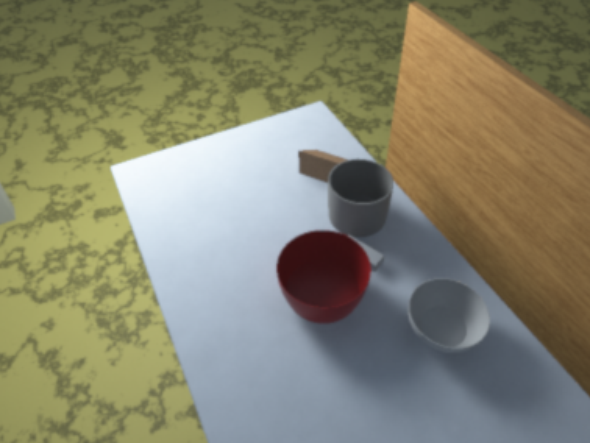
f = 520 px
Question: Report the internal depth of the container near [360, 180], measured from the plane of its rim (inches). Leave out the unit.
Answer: 3.6

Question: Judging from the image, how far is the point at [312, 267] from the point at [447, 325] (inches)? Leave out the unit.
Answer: 9.8

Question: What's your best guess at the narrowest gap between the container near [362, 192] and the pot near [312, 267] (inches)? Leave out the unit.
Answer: 2.1

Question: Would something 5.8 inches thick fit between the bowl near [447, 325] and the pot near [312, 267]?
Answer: no

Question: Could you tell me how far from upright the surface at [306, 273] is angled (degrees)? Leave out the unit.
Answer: 88

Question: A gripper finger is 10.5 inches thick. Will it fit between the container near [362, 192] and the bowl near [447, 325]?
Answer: no

